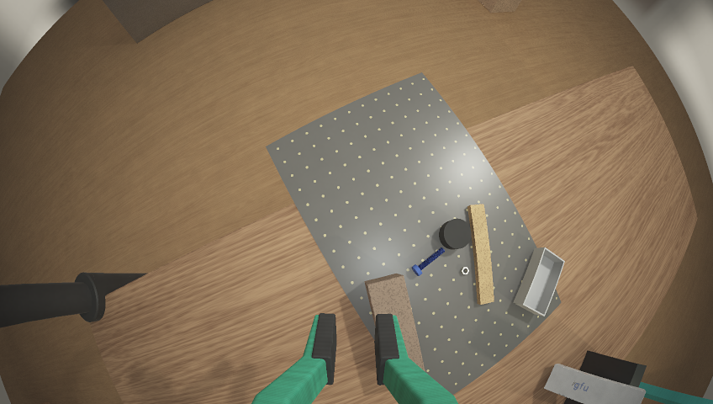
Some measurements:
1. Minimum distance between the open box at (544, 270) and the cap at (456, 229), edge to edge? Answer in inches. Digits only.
4.6
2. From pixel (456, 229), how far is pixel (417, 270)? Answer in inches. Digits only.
2.9
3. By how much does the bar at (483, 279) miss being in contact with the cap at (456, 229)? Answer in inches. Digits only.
0.4
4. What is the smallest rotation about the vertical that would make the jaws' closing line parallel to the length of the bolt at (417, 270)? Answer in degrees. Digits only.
36
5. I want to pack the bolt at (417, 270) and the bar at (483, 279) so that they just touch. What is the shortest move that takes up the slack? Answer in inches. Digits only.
1.8
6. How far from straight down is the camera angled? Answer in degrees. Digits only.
12
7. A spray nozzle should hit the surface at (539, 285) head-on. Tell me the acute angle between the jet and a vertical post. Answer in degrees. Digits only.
0
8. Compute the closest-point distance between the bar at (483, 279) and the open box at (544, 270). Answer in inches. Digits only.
1.6
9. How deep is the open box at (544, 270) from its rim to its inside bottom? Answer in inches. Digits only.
0.9
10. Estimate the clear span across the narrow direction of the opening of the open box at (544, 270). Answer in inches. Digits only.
1.8
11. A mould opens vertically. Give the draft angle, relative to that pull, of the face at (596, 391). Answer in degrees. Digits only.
30
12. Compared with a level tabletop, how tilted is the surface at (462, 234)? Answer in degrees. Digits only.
0
